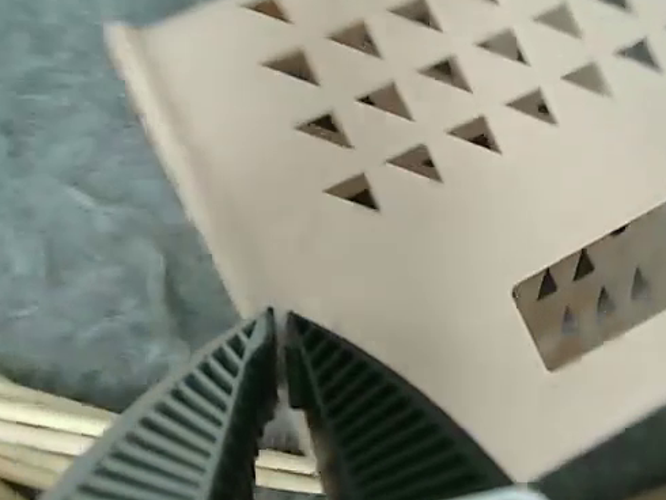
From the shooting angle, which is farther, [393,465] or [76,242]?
[76,242]

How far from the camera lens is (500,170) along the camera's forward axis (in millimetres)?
157

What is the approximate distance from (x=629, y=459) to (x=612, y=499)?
0.046ft

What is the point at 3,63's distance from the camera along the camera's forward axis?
17.2 centimetres

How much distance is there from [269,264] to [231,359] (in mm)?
35

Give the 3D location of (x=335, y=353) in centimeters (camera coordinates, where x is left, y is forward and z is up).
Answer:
(0.0, 11.5, -1.9)

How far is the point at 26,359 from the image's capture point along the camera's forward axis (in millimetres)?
172

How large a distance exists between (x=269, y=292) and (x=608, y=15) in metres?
0.118

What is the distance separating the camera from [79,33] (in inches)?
6.80

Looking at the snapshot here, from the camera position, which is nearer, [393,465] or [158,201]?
[393,465]

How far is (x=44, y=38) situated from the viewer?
0.173 meters

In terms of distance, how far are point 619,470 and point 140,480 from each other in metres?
0.168

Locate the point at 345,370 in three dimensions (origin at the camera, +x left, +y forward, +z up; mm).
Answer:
(-2, 110, -21)

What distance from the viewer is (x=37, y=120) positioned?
0.171 meters

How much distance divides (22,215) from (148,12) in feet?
0.216

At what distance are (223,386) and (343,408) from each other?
22mm

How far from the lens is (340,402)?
10.2cm

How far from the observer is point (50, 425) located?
0.172 meters

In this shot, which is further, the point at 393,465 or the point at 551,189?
the point at 551,189

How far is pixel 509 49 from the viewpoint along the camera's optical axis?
0.540 ft

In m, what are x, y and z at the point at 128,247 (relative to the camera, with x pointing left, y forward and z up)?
(0.057, 0.172, 0.001)
